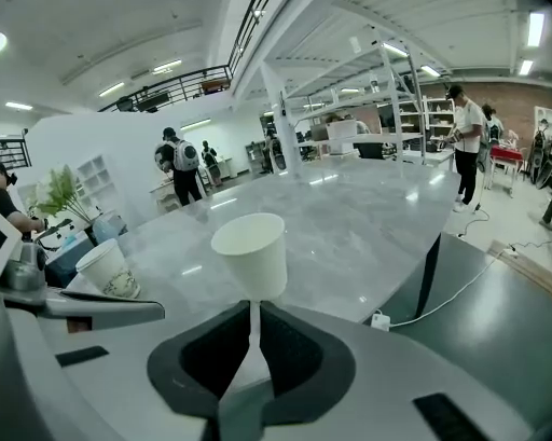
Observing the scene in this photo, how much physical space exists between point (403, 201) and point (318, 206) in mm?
169

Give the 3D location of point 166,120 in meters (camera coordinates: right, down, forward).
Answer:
(-2.255, -2.166, 2.675)

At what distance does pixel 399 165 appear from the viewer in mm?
480

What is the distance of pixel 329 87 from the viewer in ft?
7.201

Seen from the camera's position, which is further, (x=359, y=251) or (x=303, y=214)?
(x=303, y=214)

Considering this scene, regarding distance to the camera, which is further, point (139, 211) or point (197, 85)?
point (197, 85)

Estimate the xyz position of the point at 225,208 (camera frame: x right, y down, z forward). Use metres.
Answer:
(-0.145, -0.035, 0.458)

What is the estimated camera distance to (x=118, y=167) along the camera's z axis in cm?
230.0

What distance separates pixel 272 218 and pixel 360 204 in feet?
0.743

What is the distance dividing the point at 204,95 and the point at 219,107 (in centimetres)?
56.5

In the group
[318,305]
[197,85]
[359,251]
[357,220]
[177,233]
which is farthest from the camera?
[197,85]

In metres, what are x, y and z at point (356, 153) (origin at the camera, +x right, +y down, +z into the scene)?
(1.496, -1.221, 2.787)

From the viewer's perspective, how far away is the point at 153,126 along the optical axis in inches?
100.18

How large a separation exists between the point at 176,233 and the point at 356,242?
409mm

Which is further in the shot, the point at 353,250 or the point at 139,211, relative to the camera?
the point at 139,211

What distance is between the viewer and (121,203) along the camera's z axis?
2489 mm

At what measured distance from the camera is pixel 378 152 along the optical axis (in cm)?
218.3

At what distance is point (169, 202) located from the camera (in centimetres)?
291.3

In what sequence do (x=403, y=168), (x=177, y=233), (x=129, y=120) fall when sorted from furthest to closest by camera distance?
(x=129, y=120) > (x=403, y=168) > (x=177, y=233)

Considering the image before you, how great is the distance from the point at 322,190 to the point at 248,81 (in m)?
4.069

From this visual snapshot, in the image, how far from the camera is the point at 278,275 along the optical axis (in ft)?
0.497

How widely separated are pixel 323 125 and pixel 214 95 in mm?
3766

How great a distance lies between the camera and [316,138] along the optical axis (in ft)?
7.565
